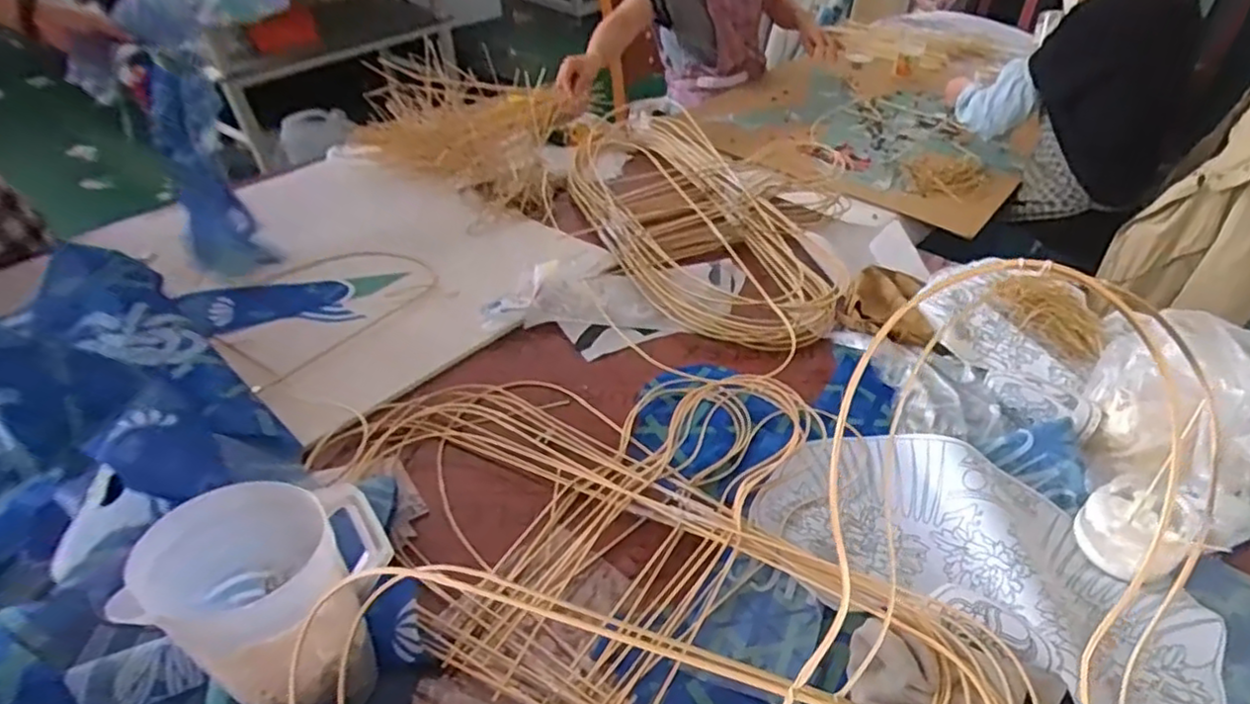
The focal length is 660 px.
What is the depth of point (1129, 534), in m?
0.761
